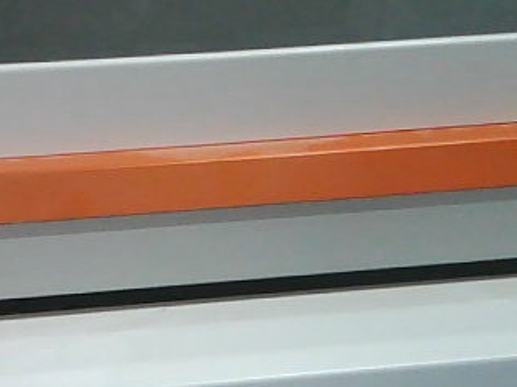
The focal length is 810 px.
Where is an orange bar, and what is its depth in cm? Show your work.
Location: (204, 179)
Opposite edges: (199, 146), (204, 208)
Size in pixels = sqrt((204 - 199)**2 + (208 - 146)**2) = 62 px
Real size ~ 2.5 cm
Depth = focal length * real size / size in pixels = 810 * 2.5 / 62 = 32.7 cm
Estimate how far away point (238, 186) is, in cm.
31.6
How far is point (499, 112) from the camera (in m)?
0.340
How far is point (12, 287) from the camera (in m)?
0.342
